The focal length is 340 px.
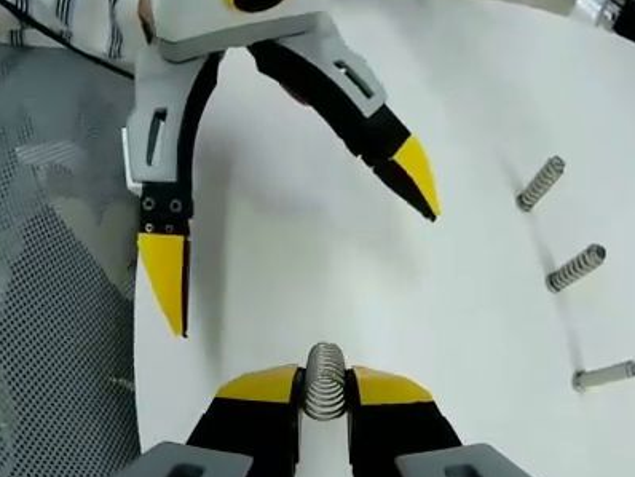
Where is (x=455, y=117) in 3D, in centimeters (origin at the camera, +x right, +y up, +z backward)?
(13.1, 11.4, -28.7)

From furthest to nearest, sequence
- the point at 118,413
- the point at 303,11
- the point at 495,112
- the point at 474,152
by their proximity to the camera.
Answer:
the point at 495,112 > the point at 474,152 > the point at 118,413 > the point at 303,11

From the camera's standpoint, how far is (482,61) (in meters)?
0.337

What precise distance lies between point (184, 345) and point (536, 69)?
499 mm

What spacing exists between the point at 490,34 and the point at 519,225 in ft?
1.072

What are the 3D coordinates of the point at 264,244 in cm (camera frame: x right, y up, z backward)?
(-3.7, -0.4, -23.0)

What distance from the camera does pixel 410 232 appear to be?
0.234m

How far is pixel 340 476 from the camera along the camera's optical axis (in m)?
0.163

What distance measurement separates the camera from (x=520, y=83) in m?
0.321

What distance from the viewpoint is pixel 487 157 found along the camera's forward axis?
0.266 m

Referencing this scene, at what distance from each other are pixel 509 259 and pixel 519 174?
0.087 meters

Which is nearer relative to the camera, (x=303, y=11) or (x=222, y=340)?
(x=303, y=11)

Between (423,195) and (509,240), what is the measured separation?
0.350 feet

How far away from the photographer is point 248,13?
0.108 meters

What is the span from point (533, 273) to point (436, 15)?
0.391 m

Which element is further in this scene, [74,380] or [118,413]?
[118,413]

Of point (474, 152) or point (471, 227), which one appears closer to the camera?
point (471, 227)

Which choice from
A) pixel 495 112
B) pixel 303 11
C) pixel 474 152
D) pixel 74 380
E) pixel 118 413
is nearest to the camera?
pixel 303 11

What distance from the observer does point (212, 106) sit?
11.64 inches

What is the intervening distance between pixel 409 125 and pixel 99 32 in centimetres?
25.7

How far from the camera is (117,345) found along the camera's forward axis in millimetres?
218

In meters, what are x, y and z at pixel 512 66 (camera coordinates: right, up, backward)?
(0.250, 0.217, -0.338)

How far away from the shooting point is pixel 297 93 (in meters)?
0.176
